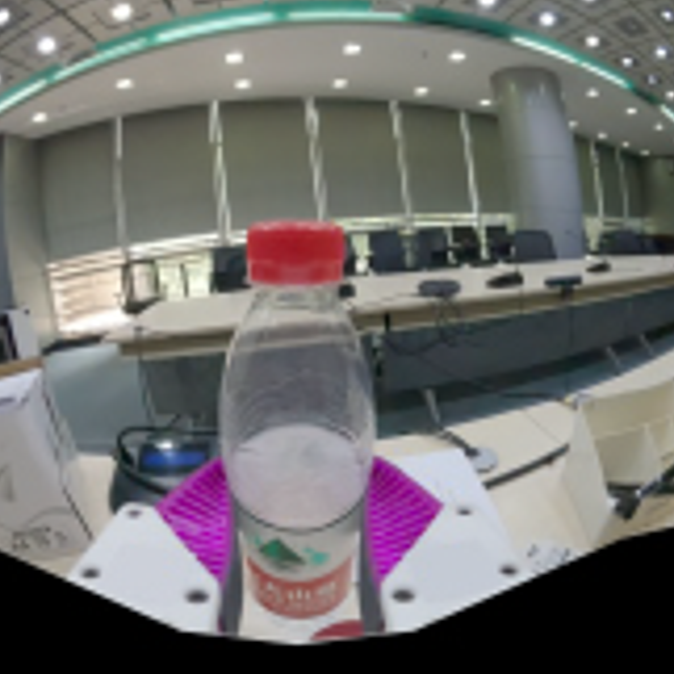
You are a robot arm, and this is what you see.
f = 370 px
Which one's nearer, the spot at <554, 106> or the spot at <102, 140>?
The spot at <554, 106>.
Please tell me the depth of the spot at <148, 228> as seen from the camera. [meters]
Close to 4.23 m.
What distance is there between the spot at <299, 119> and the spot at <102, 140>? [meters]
I get 2.82 m.
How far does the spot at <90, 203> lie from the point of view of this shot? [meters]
It's 3.84 m away.
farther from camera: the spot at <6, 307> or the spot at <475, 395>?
The spot at <6, 307> is further away.
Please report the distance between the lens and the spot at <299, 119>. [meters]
The depth is 4.49 m.
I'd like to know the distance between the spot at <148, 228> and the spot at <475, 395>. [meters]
It comes to 4.31 m.
